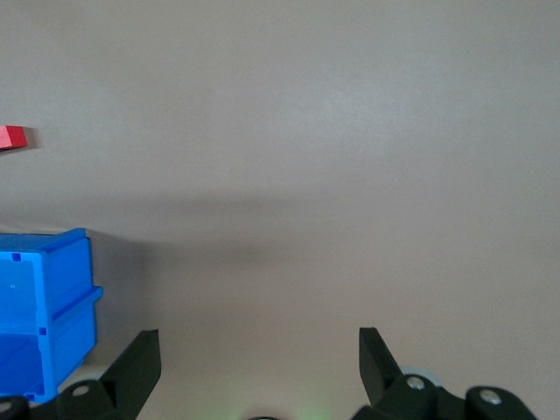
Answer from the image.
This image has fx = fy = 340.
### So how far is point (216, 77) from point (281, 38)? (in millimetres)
~125 mm

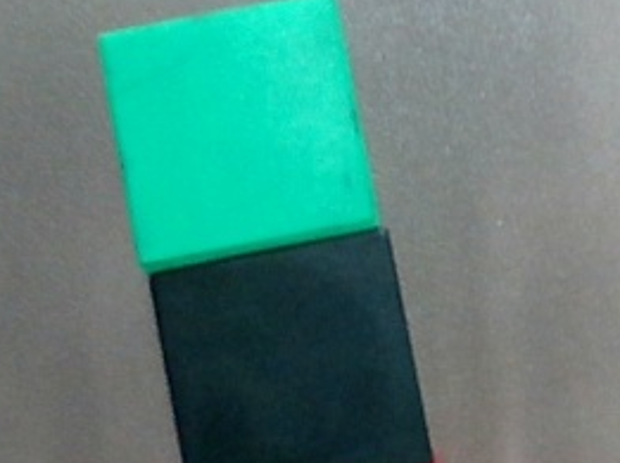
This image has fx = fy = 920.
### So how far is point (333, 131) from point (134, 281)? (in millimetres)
~55 mm

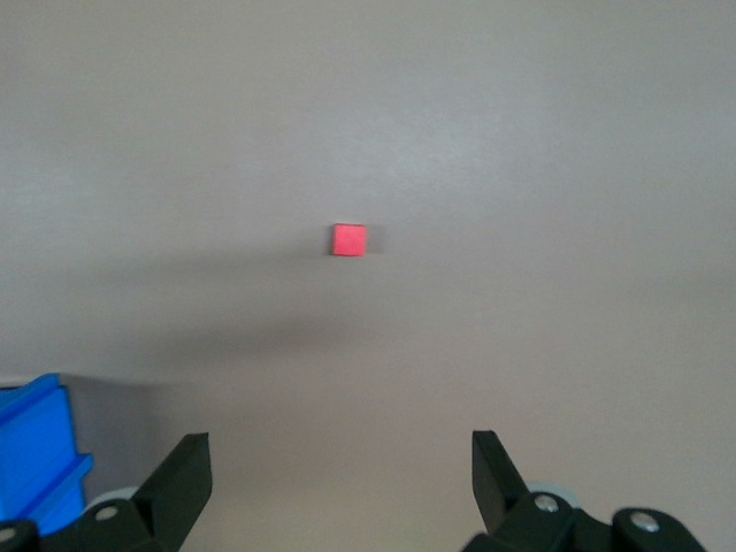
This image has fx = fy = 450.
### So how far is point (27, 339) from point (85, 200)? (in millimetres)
~197 mm

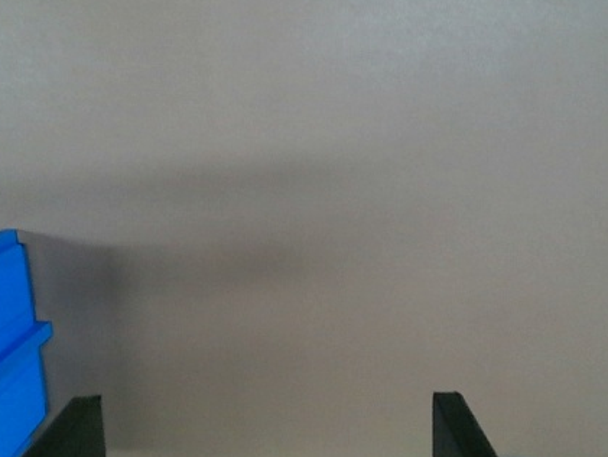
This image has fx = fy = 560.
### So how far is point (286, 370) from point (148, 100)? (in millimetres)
~346 mm

